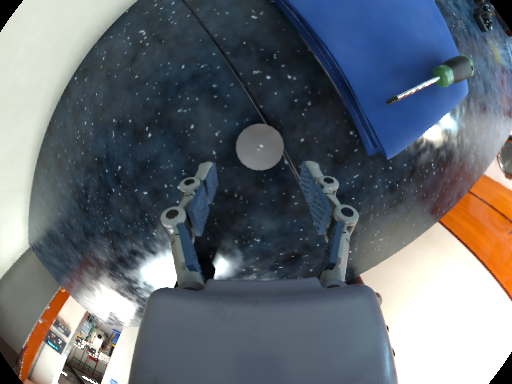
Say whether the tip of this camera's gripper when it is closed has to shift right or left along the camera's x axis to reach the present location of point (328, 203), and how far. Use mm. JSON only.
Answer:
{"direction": "right", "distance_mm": 40}

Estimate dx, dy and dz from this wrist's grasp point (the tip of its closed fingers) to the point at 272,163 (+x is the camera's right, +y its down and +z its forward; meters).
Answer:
(0.015, -0.022, 0.052)

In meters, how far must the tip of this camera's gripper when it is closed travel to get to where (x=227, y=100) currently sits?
0.101

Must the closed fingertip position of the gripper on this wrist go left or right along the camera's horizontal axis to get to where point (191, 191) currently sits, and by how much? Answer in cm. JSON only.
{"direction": "left", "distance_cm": 4.4}

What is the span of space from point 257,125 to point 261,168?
46 millimetres

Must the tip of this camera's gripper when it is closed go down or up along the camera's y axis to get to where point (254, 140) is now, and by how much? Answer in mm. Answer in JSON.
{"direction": "up", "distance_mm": 45}

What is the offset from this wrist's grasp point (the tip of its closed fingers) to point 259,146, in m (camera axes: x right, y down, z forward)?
(0.001, -0.039, 0.044)

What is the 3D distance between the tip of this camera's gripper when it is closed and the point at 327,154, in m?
0.107

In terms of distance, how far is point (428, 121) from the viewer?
0.470 feet

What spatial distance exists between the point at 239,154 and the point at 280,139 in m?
0.046

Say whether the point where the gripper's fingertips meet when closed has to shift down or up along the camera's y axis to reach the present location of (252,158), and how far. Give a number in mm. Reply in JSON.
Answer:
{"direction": "up", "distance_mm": 27}

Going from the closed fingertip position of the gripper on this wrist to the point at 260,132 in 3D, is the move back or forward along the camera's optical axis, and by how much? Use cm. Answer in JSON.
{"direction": "forward", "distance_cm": 3.8}

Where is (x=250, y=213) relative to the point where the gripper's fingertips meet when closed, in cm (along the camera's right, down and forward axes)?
(-0.9, 3.6, 9.1)

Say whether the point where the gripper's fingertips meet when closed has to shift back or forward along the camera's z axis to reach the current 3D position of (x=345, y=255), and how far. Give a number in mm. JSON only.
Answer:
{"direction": "back", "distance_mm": 62}

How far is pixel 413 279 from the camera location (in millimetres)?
742

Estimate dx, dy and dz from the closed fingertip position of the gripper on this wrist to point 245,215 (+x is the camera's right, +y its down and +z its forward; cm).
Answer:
(-1.6, 3.8, 9.2)

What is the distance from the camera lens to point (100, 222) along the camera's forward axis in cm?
24.4

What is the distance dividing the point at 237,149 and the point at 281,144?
0.046 meters

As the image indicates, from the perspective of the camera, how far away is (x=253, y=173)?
0.685 ft

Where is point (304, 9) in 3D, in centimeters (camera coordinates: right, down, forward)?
(4.8, -18.0, 11.0)
